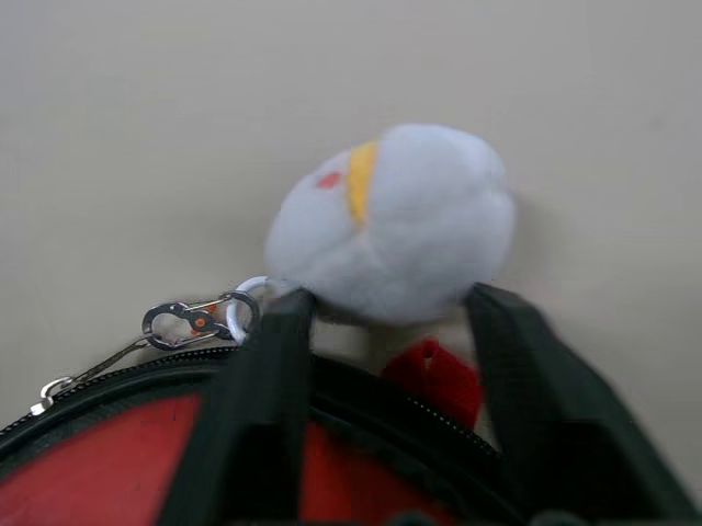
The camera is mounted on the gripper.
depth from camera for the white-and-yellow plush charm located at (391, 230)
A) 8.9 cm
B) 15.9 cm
A
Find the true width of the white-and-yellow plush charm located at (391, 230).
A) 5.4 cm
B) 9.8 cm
A
